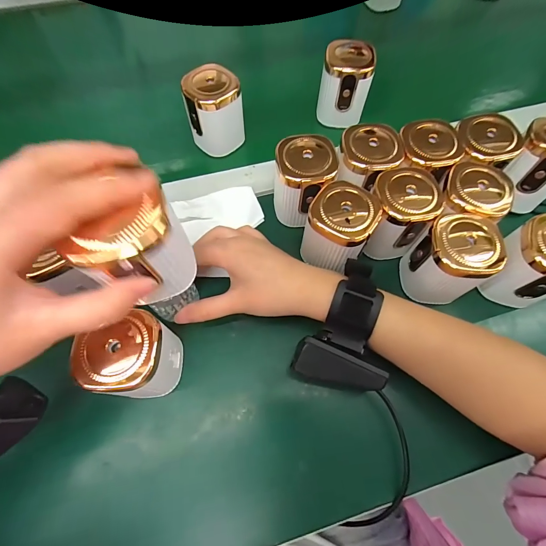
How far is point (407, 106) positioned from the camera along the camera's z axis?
1.185 m

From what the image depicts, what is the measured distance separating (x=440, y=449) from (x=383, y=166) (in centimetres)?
23.6

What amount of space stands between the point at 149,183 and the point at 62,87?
2.275ft

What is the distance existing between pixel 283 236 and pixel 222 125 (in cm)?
13.6

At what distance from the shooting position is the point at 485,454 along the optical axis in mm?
243

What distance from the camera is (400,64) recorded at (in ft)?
3.674

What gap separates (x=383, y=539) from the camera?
1.096 feet

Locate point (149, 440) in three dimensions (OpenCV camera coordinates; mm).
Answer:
(-97, 132, 247)

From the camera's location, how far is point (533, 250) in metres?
0.243

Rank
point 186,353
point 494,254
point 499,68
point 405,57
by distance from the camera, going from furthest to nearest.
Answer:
point 405,57
point 499,68
point 186,353
point 494,254

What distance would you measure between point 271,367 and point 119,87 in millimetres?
719

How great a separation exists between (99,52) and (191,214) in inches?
22.02

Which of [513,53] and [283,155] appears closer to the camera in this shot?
[283,155]

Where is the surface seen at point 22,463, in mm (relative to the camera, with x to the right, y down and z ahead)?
(-199, 152, 251)

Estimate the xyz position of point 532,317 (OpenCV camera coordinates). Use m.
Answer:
(0.243, 0.041, 0.296)

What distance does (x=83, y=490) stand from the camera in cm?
25.1

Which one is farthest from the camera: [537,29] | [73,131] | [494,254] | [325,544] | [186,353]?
[537,29]

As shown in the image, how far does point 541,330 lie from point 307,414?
9.20 inches

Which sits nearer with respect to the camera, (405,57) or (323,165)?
(323,165)

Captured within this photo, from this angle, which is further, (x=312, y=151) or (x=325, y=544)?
(x=325, y=544)

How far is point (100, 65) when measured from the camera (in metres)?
0.648

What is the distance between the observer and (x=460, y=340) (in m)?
0.230

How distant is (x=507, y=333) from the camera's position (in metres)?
0.288
